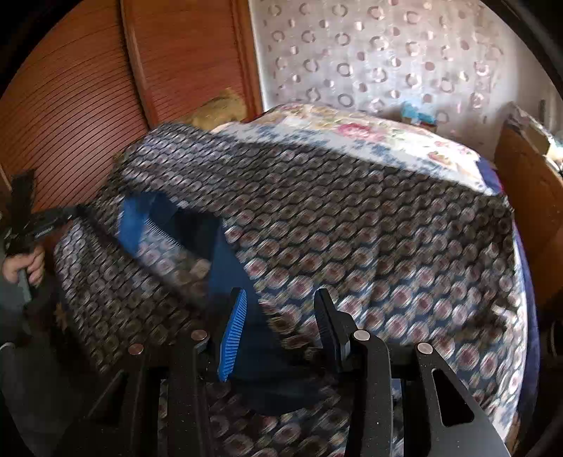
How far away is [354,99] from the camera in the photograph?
164.3 centimetres

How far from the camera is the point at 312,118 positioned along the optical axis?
129.6 centimetres

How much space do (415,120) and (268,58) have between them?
5.072 feet

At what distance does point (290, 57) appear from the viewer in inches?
61.69

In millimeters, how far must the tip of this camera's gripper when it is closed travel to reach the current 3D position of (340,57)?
2156

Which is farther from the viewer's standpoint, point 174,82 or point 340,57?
point 340,57

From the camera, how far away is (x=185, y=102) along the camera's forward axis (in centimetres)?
73.0

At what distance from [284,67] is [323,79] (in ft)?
1.372

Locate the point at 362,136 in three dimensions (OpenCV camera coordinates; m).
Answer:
(0.472, -0.607, 1.108)

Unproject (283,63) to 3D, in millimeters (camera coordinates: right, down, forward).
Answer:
(21, -1752, 1640)

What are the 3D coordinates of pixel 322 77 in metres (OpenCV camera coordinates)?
(0.391, -1.535, 1.613)

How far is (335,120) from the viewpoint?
1.275 m

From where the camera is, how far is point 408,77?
123.3 cm

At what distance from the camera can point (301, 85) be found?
176.4 centimetres

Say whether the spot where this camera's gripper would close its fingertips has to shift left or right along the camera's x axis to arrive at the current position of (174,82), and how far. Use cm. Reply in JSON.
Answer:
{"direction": "left", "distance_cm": 44.0}

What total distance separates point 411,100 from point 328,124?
991 mm

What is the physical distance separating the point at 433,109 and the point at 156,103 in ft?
6.726

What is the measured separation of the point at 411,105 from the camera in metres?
1.408

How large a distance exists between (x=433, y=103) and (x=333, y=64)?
965 millimetres

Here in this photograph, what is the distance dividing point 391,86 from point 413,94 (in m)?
0.207

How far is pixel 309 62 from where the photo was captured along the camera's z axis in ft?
5.073
